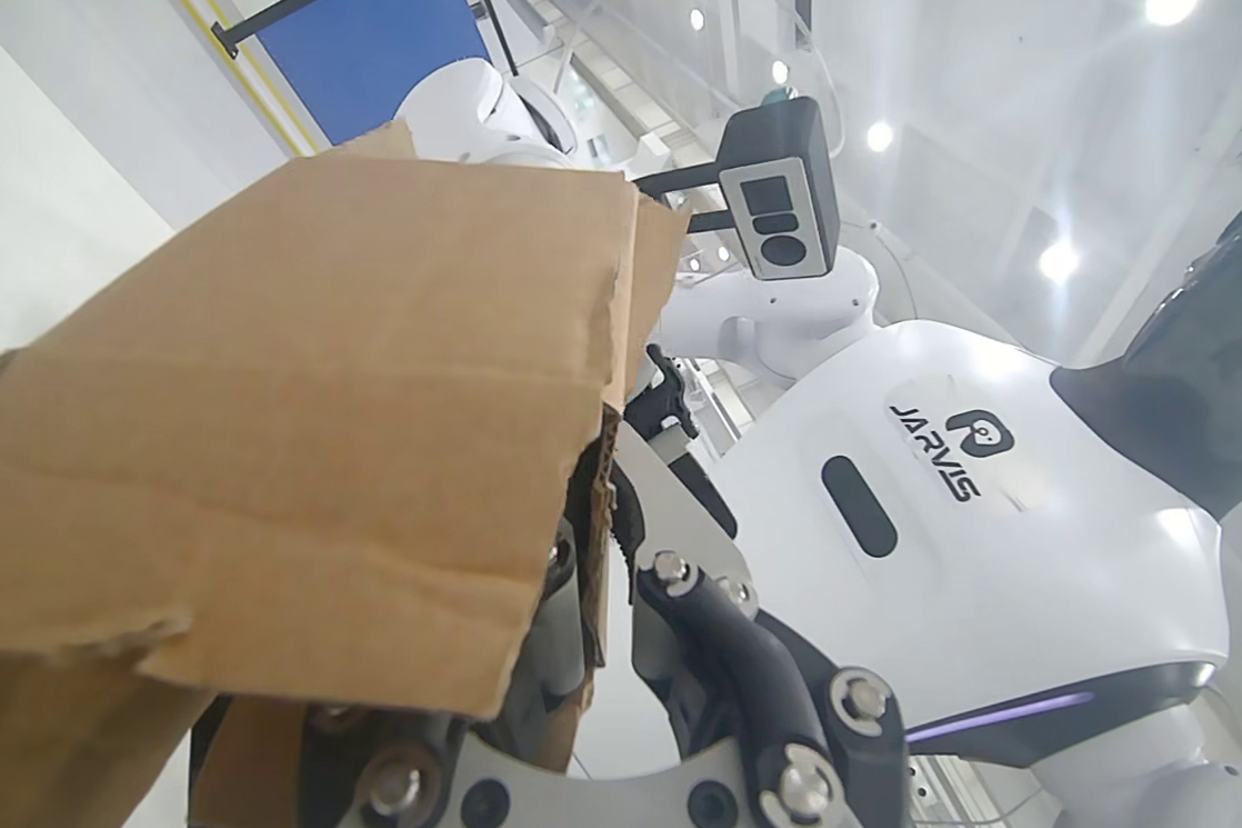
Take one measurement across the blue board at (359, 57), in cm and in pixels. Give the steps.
Real size: about 89.7 cm
Opposite edges: (295, 91), (465, 1)
Apparent size = sqrt((465 - 295)^2 + (91 - 1)^2) = 192 px
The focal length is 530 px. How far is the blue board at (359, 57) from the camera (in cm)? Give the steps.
Depth = focal length * real size / apparent size = 530 * 89.7 / 192 = 247.6 cm
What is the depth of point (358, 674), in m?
0.06
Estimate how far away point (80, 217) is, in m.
0.40
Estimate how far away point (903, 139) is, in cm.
425.6
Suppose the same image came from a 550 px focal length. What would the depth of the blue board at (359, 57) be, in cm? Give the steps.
Depth = focal length * real size / apparent size = 550 * 89.7 / 192 = 257.0 cm
